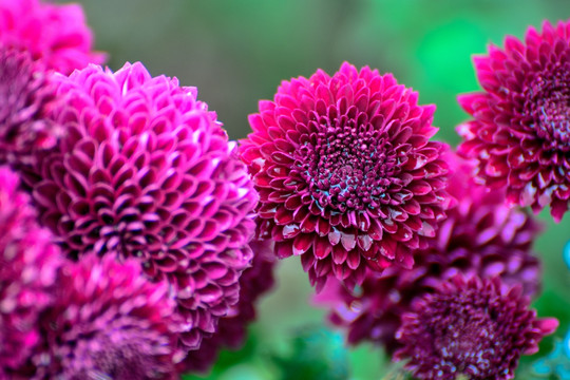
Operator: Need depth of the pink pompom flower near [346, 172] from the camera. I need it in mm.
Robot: 189mm
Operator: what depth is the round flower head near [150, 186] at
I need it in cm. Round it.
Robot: 17cm
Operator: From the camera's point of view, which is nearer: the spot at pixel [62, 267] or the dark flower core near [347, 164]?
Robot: the spot at pixel [62, 267]
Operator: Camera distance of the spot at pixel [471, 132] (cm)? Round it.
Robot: 21cm
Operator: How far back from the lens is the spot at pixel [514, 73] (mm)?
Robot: 204mm
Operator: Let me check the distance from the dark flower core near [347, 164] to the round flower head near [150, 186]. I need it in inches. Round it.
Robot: 2in
